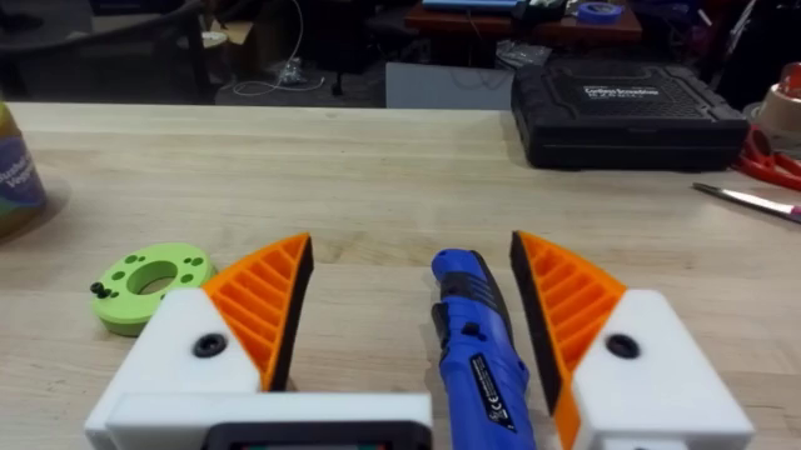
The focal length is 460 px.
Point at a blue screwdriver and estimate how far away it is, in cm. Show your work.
Location: (479, 338)
Edges: (441, 356), (514, 345)
Size in pixels = √((514 − 441)² + (356 − 345)²) = 74 px
True size ≈ 4.8 cm
Distance = focal length × true size / size in pixels = 460 × 4.8 / 74 = 29.8 cm
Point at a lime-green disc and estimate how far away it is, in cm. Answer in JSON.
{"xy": [149, 281], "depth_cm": 38.6}
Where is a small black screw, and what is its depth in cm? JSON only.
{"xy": [96, 290], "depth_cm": 34.8}
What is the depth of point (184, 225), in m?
0.451
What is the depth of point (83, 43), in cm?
99.4
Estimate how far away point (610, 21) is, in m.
1.287
